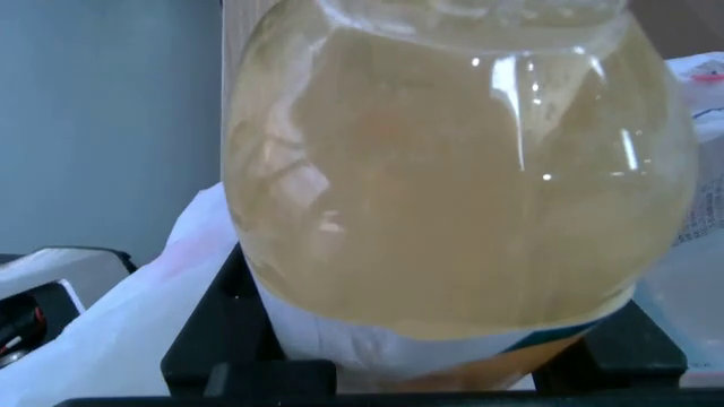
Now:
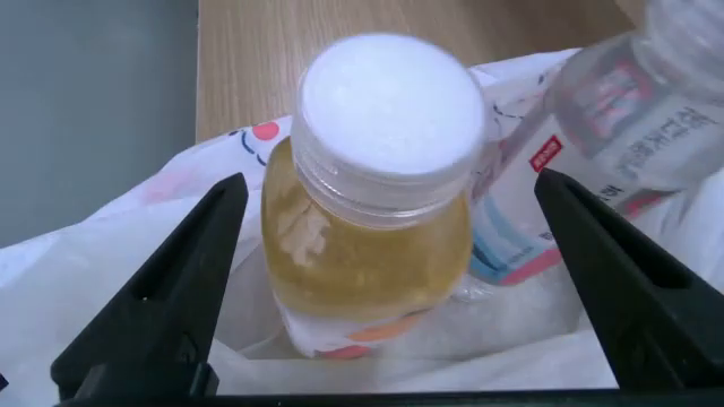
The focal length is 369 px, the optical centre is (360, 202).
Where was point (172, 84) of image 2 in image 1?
[196, 78]
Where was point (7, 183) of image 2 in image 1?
[35, 181]
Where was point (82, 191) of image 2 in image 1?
[106, 189]
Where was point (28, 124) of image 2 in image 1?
[55, 121]
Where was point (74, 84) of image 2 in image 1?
[98, 79]
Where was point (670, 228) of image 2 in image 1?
out of view
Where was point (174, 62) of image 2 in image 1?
[198, 55]
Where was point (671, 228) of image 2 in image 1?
out of view
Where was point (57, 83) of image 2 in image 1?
[82, 78]
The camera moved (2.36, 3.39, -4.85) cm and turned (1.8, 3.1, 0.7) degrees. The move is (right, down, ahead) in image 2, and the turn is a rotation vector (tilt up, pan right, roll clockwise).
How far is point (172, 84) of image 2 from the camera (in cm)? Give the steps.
Same point in image 1: (196, 78)
Lens distortion: small
Corrected for the turn = (196, 78) rotated by (-1.8, -3.1, -0.7) degrees = (172, 90)
Parallax in y = 90 − 84 = 6 px, too small to triangulate
Depth by eye ≈ 116.8 cm
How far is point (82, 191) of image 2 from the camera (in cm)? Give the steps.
Same point in image 1: (106, 189)
Lens distortion: small
Corrected for the turn = (106, 189) rotated by (-1.8, -3.1, -0.7) degrees = (75, 204)
Parallax in y = 204 − 191 = 13 px
Pixels from centre = 204 − 202 = 2 px
Depth = (focal length × move down − pixels from centre × move ahead) / parallax = (369 × 3.39 − 2 × (-4.85)) / 13 = (1250.91 − (-9.7)) / 13 = 1260.61 / 13 = 97.0 cm
